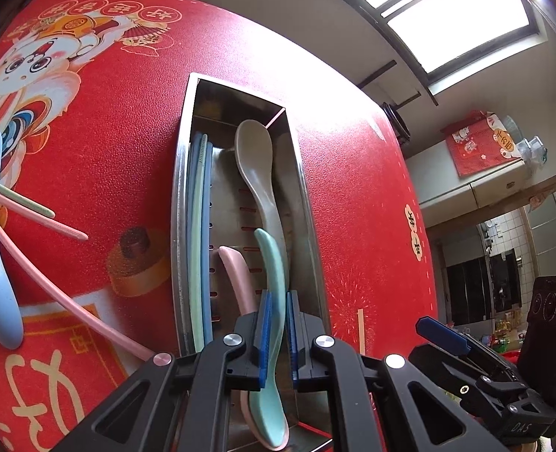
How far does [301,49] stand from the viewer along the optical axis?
0.393 m

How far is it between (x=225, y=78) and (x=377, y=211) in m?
0.267

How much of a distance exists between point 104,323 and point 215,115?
179mm

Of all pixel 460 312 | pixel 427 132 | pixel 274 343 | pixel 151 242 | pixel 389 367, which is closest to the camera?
pixel 389 367

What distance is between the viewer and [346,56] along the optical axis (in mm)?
987

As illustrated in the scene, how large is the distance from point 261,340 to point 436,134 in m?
2.095

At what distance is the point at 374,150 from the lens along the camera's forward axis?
0.392 meters

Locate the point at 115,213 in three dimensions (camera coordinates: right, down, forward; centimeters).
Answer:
(-10.3, -0.9, 11.9)

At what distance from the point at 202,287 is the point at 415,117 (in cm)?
184.5

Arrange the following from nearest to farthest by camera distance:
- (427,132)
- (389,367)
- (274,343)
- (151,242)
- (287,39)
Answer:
1. (389,367)
2. (274,343)
3. (151,242)
4. (287,39)
5. (427,132)

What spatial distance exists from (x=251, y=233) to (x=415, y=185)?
1.789 meters

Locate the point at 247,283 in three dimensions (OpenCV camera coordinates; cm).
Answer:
(-1.9, 3.6, 14.0)

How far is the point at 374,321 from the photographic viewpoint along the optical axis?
0.232 metres

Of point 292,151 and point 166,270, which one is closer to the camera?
point 166,270

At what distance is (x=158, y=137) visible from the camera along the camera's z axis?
15.3 centimetres

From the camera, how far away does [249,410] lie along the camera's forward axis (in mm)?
89

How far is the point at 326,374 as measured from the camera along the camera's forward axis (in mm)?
67

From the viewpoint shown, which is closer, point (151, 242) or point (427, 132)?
point (151, 242)

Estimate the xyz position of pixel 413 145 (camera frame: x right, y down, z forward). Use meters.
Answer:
(1.176, -0.717, 1.656)

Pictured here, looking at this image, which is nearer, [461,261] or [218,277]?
[218,277]

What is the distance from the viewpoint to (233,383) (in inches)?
2.47

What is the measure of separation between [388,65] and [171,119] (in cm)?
141.8

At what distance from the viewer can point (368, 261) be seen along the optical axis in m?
0.259
